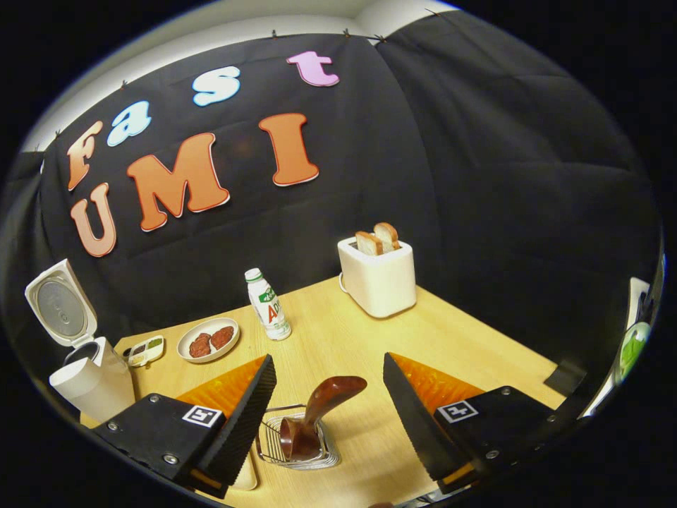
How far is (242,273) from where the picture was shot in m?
0.754

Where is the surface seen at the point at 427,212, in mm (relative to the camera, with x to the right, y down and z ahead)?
(385, -203, 904)

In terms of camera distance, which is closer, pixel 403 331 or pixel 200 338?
pixel 403 331

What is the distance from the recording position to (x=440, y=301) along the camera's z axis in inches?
18.53

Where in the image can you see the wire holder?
[327,458]

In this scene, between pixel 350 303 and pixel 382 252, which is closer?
pixel 382 252

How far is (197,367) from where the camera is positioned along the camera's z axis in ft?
1.292

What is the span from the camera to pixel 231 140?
24.11 inches

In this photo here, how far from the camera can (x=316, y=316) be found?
551 mm

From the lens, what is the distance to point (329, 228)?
809 millimetres

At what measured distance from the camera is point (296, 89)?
61.9 cm

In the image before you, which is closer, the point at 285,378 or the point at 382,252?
the point at 285,378

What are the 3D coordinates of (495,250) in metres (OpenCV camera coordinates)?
(0.561, -0.016, 0.656)

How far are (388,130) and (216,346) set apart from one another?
102.1 cm

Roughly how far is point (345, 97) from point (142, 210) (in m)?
0.905

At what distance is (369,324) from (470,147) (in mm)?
733

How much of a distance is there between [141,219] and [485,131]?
1236 millimetres

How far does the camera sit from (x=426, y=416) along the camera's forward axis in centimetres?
6.6
